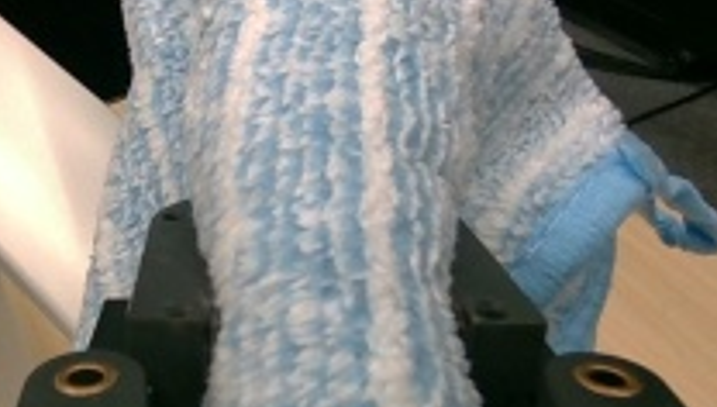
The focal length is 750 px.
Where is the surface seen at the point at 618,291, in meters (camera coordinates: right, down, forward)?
(0.163, 0.057, 0.514)

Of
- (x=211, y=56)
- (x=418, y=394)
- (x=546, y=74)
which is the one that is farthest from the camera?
(x=546, y=74)

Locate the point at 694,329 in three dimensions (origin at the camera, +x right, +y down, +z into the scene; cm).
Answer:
(20.2, 7.7, 49.7)

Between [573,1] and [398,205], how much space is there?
6.501 ft

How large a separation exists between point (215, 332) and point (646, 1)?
194.0 cm

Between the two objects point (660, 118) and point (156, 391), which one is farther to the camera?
point (660, 118)

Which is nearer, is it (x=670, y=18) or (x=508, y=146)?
(x=508, y=146)

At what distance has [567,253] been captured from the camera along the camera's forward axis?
0.13 meters

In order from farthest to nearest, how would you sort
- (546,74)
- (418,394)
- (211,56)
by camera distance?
(546,74)
(211,56)
(418,394)

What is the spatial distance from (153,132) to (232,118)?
3.1 centimetres

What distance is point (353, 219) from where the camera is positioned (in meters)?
0.08

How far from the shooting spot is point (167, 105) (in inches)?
4.33

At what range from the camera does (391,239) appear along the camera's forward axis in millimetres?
78

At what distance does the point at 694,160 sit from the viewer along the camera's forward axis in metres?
1.66

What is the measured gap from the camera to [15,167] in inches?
5.80

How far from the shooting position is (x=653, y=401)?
7.2 cm

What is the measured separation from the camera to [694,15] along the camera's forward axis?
5.901 feet

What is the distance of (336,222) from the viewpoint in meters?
0.08

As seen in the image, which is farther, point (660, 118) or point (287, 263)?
point (660, 118)

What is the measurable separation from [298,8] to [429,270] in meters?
0.04

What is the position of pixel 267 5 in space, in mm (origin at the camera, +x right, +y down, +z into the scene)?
(-11, -24, 92)
